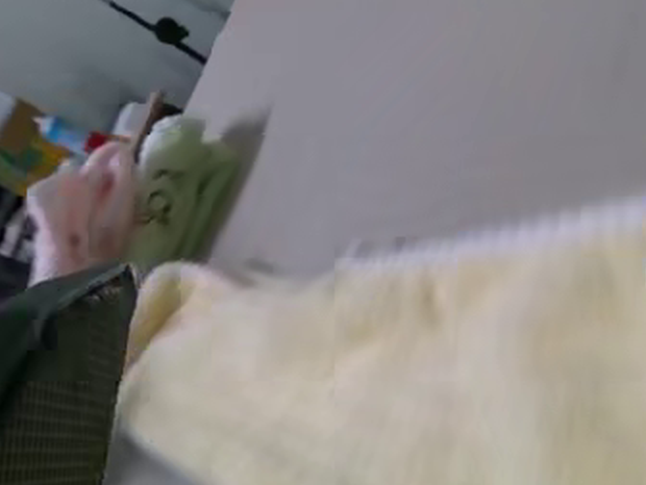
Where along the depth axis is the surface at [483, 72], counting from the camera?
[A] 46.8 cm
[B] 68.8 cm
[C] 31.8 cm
C

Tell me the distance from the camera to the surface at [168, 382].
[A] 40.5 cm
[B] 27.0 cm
A

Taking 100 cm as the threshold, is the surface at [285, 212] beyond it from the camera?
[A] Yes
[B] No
B

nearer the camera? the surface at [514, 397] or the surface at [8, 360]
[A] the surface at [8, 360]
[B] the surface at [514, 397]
A

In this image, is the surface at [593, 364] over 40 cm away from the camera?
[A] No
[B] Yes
A

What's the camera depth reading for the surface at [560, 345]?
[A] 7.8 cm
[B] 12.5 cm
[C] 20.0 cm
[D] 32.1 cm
C

